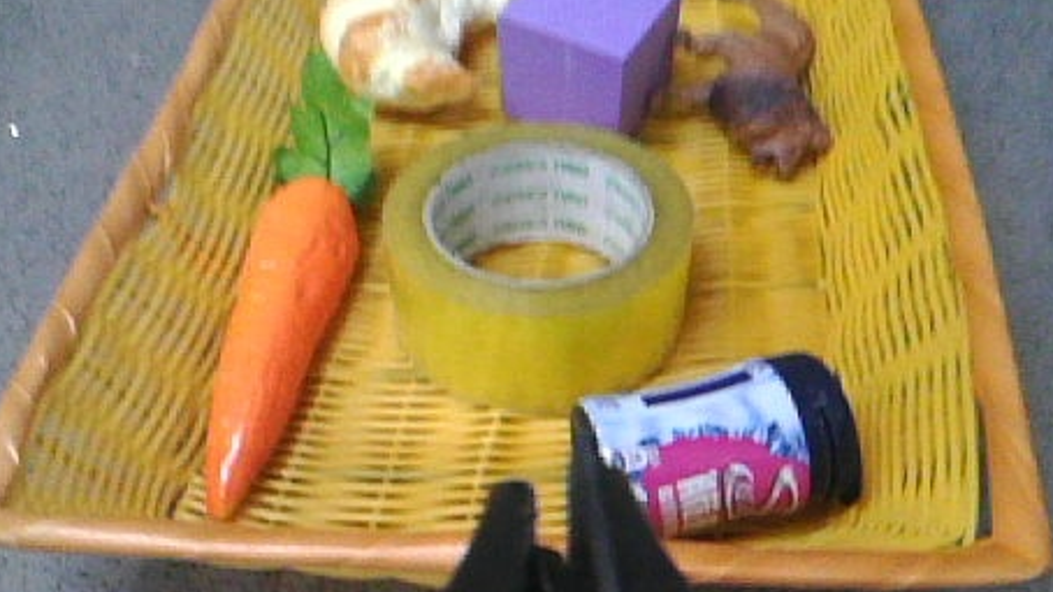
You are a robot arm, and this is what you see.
**Question:** In this wrist-camera shot, is the brown basket near <854, 261> to the right or the left of the toy carrot near <302, 254>?
A. right
B. left
**Answer:** A. right

**Question:** In comparison with the tape near <529, 347>, is the brown basket near <854, 261> positioned left or right in the photo?
A. right
B. left
**Answer:** A. right

**Question:** Keeping the toy carrot near <302, 254> where it is, which way must the purple foam block near <585, 33> be moved to reach it, right or left?
A. right
B. left
**Answer:** B. left

**Question:** Given the croissant near <395, 22>, is the purple foam block near <585, 33> left or right of it in the image?
A. right
B. left
**Answer:** A. right

**Question:** Is the tape near <529, 347> narrower than a width of 60 mm?
A. Yes
B. No
**Answer:** B. No

**Question:** With respect to the image's vertical axis, is the tape near <529, 347> displaced down or up from the purple foam block near <585, 33>?
A. down
B. up
**Answer:** A. down

**Question:** Using the croissant near <395, 22> as the origin, is the brown basket near <854, 261> up or down along the image's vertical axis?
A. down
B. up
**Answer:** A. down

